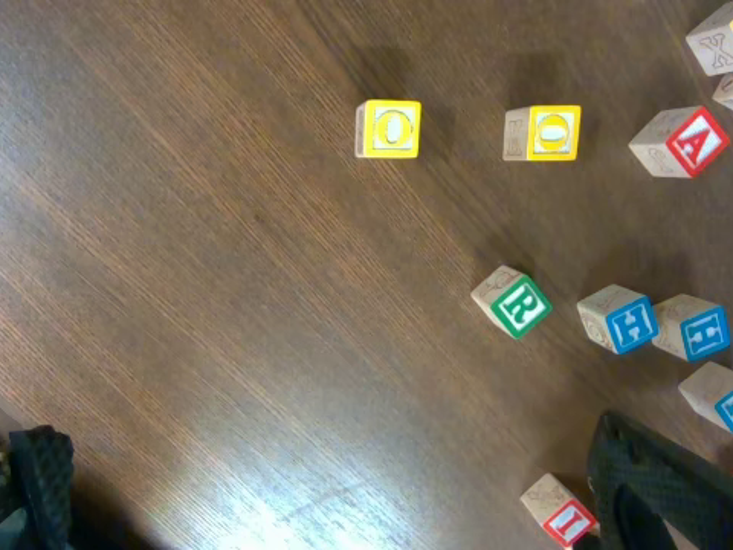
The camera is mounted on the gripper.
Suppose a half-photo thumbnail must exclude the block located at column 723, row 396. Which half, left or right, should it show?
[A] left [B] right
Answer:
A
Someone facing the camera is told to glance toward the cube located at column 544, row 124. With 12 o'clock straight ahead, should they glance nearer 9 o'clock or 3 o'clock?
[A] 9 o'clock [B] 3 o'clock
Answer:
A
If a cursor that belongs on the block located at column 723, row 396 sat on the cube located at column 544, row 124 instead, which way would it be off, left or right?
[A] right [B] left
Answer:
B
